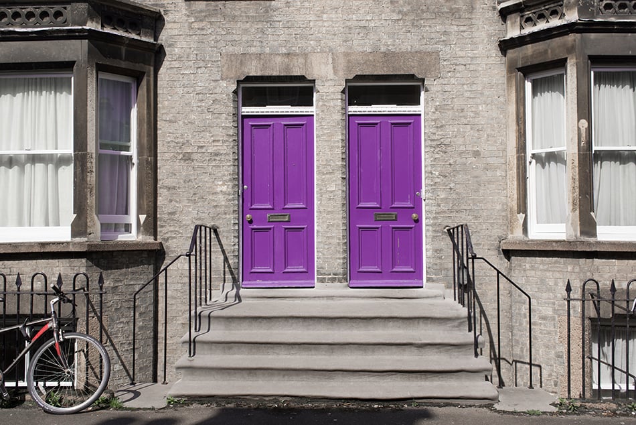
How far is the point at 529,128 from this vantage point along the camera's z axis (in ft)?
25.7

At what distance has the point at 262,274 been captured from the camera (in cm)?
806

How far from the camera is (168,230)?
7.97 m

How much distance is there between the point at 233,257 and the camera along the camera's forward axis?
799 cm

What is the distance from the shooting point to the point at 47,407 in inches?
238

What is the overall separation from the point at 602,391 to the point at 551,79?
3.84 meters

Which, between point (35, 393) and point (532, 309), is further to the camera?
point (532, 309)

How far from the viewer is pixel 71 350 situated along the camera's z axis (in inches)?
287

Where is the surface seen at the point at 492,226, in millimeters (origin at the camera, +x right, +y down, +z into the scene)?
(2238, 185, 7848)

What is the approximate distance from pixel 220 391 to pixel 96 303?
2.12 m

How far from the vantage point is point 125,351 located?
7543 mm

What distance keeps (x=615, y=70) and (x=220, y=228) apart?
17.3ft

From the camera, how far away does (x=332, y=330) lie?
6988mm

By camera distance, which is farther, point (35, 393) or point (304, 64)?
point (304, 64)

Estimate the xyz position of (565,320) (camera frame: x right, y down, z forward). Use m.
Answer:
(2.89, 1.26, 7.14)

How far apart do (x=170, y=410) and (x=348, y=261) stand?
298 centimetres

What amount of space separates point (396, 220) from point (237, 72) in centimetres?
284

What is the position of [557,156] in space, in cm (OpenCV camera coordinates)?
(299, -70, 765)

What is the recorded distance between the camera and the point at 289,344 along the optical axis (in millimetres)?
6695

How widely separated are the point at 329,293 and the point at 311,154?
1.85 metres

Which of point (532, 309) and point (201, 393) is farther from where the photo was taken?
point (532, 309)
